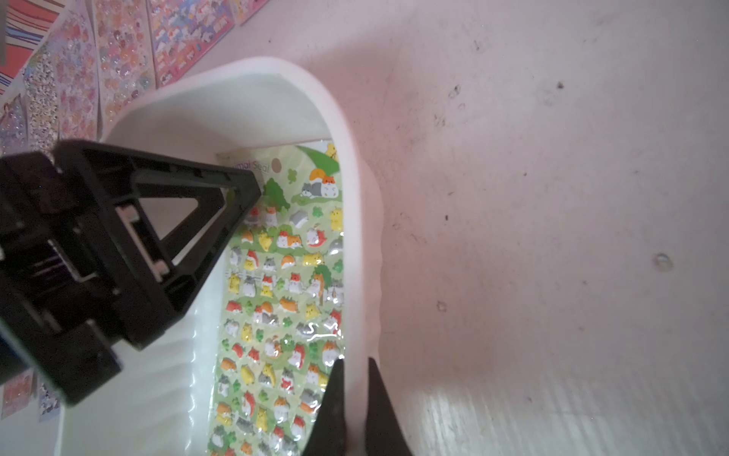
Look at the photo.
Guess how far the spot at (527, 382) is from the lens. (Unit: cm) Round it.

11 centimetres

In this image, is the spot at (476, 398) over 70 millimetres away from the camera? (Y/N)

Y

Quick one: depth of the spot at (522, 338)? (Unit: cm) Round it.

11 centimetres

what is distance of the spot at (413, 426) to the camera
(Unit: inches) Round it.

5 inches

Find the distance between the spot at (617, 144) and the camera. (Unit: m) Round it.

0.10 metres

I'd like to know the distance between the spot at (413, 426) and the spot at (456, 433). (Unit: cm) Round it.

2 centimetres

